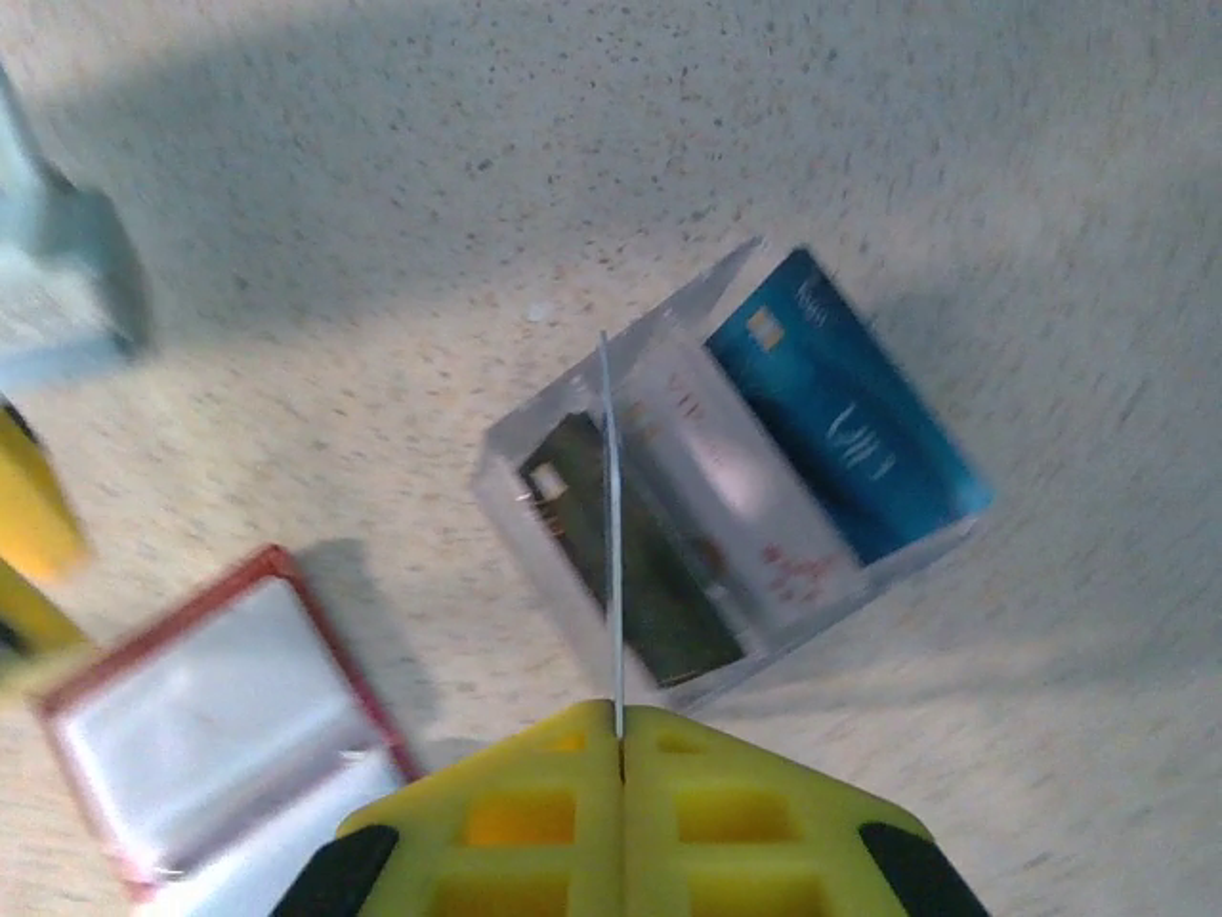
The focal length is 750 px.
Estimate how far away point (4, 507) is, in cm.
20.9
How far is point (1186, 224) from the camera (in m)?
0.27
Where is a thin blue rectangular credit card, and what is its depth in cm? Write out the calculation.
Pixel: (842, 411)
Endpoints: (750, 296), (932, 532)
Size in pixels = sqrt((932 - 750)^2 + (532 - 296)^2) = 298 px
Physical size ≈ 8.4 cm
Distance = focal length * physical size / size in pixels = 750 * 8.4 / 298 = 21.1 cm
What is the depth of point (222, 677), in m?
0.26
